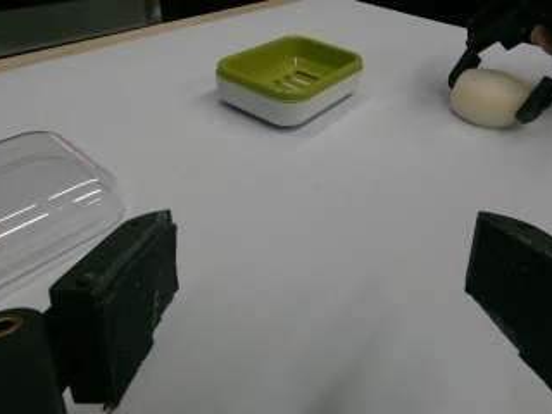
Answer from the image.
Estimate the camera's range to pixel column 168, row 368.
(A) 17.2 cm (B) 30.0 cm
(A)
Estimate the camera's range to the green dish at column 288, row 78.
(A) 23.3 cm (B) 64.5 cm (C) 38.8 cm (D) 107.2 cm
(C)
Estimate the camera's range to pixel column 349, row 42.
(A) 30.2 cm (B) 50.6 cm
(B)
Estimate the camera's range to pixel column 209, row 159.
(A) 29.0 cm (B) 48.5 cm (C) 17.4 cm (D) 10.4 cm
(A)
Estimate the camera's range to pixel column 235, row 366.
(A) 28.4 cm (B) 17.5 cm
(B)
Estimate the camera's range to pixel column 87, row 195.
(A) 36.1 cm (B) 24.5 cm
(B)
